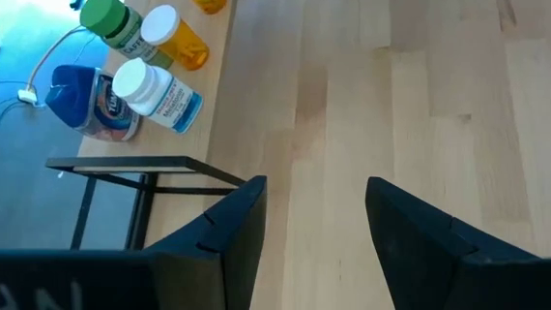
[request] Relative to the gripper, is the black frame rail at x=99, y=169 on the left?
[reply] Yep
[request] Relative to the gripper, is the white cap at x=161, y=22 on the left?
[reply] Yep
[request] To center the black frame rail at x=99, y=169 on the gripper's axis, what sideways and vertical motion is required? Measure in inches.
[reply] Left: 8.8 in, then down: 3.7 in
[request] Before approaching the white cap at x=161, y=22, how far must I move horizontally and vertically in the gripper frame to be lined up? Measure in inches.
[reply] Left: 5.6 in, then up: 2.3 in
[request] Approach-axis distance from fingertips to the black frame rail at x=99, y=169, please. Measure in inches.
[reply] About 8.5 in
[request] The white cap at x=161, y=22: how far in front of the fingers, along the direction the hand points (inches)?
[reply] About 9.6 in
